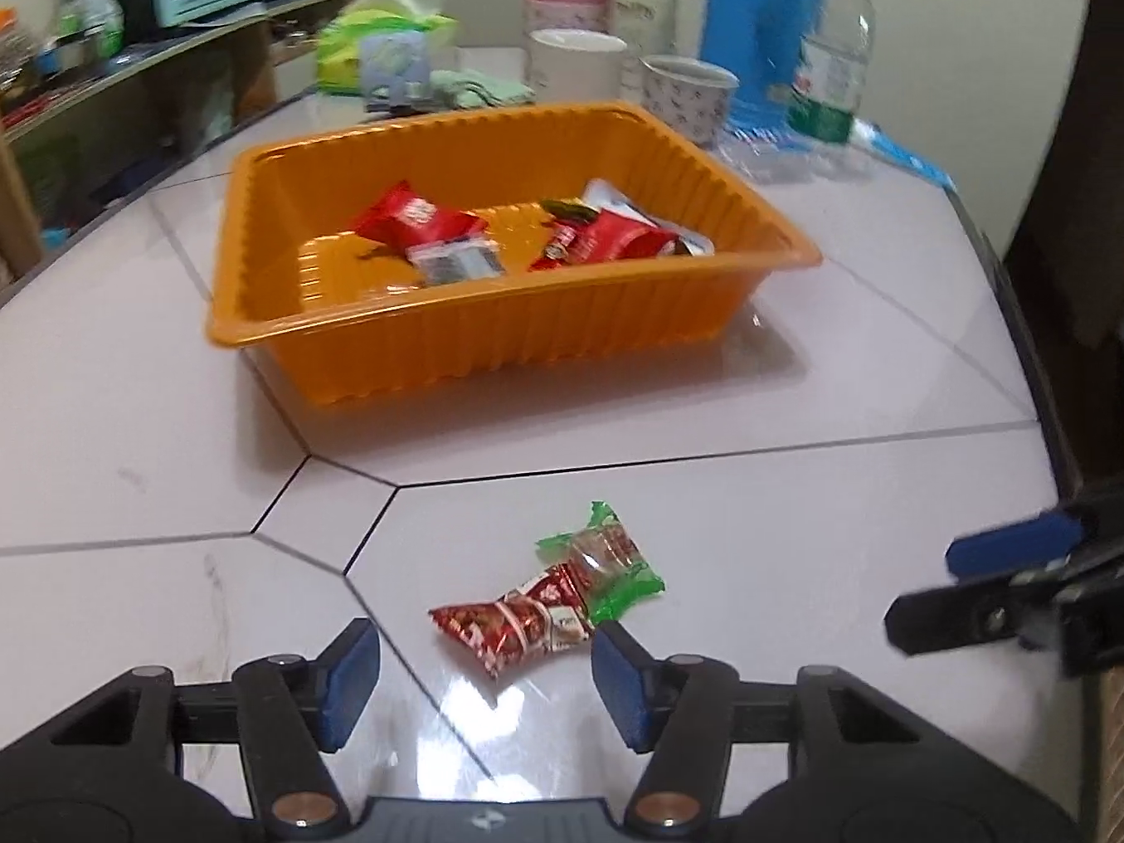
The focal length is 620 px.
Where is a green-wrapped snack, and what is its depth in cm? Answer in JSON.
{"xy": [610, 572], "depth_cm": 20.9}
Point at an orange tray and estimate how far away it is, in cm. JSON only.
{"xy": [352, 336], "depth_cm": 23.4}
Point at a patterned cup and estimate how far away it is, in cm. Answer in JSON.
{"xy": [689, 92], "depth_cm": 42.8}
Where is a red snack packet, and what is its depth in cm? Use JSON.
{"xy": [542, 616], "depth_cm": 19.8}
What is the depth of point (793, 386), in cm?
28.9
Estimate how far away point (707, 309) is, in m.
0.282
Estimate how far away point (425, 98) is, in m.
0.451
